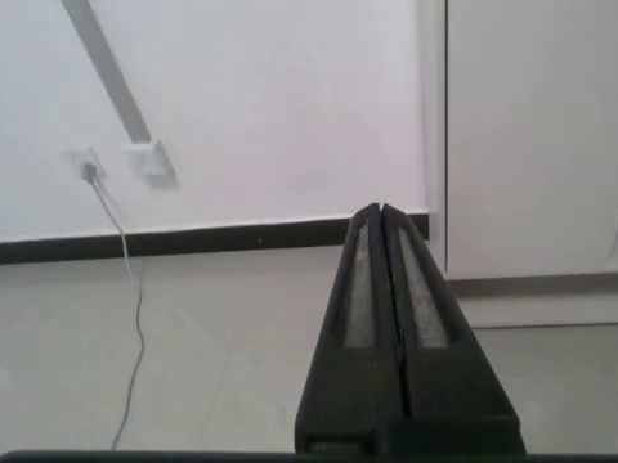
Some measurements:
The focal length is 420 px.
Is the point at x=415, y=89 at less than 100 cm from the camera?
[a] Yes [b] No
[a]
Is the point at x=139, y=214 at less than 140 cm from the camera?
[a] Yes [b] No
[a]
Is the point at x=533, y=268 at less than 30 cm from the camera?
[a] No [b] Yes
[a]
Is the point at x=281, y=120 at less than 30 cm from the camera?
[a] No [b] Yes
[a]
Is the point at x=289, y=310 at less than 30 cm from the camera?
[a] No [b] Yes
[a]
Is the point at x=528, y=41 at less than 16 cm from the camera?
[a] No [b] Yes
[a]
